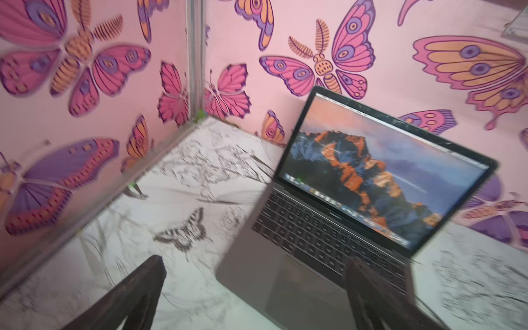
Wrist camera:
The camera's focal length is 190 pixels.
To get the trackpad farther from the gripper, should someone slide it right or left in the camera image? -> right
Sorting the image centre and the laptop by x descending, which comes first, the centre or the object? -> the object
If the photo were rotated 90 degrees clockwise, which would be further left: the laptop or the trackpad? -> the trackpad
